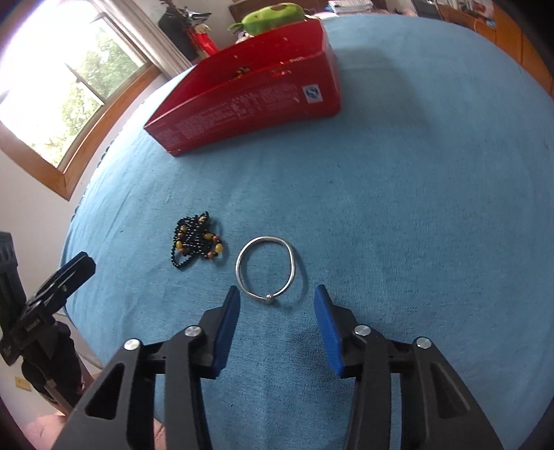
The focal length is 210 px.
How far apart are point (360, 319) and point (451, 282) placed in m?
0.065

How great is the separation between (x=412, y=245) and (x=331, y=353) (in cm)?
8.8

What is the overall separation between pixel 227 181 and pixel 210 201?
2.6 centimetres

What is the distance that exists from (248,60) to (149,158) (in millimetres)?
262

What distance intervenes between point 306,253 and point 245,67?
0.386 m

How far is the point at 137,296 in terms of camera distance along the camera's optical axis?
0.652ft

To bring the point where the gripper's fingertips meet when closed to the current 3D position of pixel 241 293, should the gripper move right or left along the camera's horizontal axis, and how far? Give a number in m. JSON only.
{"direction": "left", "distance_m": 0.027}

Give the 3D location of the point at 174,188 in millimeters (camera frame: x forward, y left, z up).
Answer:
(238, 127, 60)

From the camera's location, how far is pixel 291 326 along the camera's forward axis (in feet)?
0.429

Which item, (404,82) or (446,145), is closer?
(446,145)

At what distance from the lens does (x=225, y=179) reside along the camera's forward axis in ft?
0.670

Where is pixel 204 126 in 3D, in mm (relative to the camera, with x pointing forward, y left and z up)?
(216, 85, 129)

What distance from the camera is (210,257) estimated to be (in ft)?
0.546

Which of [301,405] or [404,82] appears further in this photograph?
[404,82]

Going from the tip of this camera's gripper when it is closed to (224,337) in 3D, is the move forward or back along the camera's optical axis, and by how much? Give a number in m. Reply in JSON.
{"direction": "back", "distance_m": 0.049}

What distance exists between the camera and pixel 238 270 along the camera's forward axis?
0.157 metres

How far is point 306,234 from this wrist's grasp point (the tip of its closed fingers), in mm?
47

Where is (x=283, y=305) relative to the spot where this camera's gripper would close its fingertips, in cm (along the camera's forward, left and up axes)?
(0.9, -0.4, -1.0)

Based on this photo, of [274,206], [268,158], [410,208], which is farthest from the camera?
[268,158]

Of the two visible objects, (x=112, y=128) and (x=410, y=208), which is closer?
(x=410, y=208)

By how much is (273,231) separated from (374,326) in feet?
0.322

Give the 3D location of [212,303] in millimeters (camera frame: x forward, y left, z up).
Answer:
(158, 51, -54)

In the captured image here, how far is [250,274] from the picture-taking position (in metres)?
0.155

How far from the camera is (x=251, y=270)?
0.514ft

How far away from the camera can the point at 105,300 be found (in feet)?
0.746

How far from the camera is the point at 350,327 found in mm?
79

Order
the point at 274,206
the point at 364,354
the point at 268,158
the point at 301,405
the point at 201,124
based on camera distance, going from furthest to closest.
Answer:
the point at 201,124, the point at 268,158, the point at 274,206, the point at 301,405, the point at 364,354
